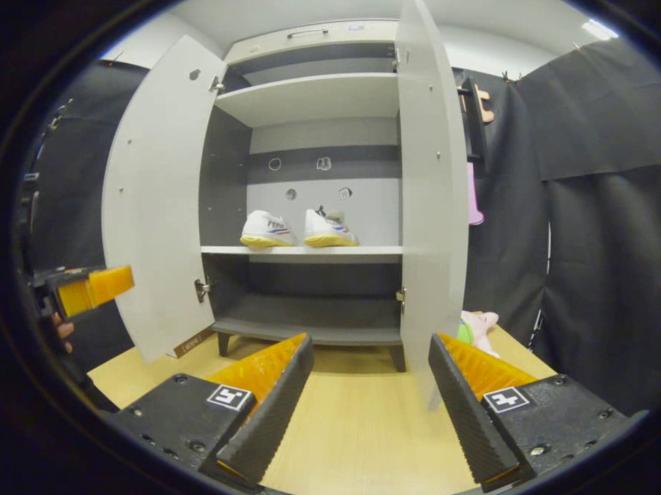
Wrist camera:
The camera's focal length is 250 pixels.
farther one between the spot at x=339, y=328 and the spot at x=337, y=129 = the spot at x=337, y=129
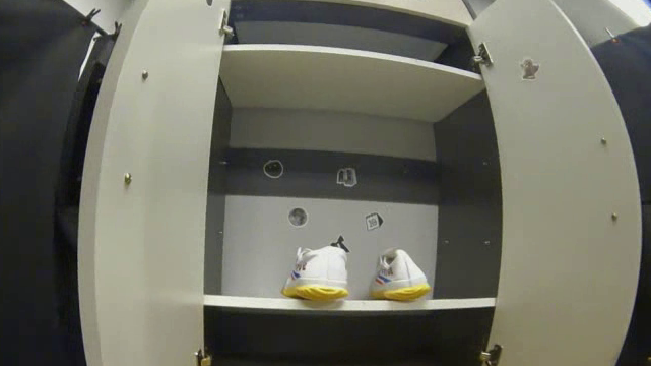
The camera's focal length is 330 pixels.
farther one between the spot at x=157, y=271 and the spot at x=353, y=15 = the spot at x=353, y=15
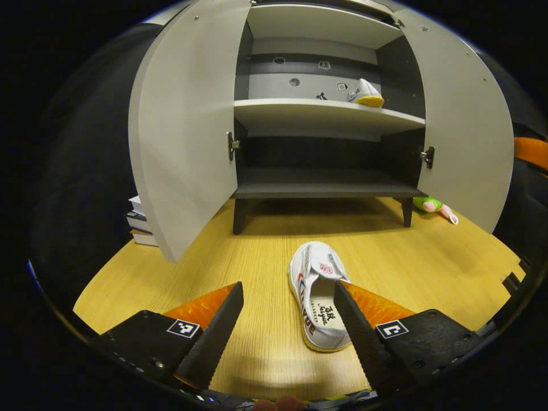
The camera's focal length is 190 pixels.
farther one between the spot at x=221, y=257 and the spot at x=402, y=179 = the spot at x=402, y=179
